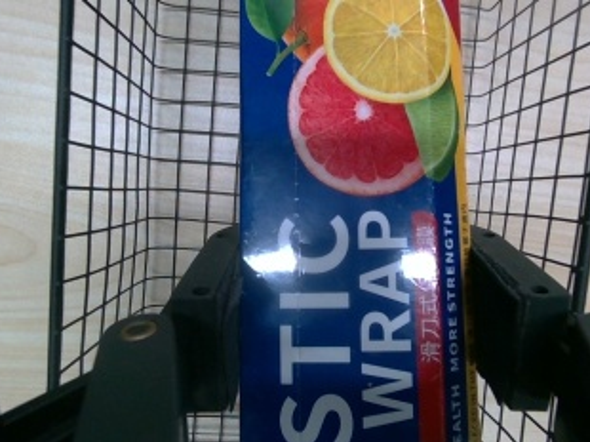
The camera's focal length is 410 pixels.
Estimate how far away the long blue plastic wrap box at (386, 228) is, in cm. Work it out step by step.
Actual size ≈ 4.6 cm
Edges: (240, 228), (467, 228)
Apparent size = 467 - 240 = 227 px
Distance from the camera = focal length · actual size / apparent size = 410 · 4.6 / 227 = 8.3 cm
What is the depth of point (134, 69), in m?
0.175
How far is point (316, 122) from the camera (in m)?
0.083
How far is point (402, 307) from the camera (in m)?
0.080
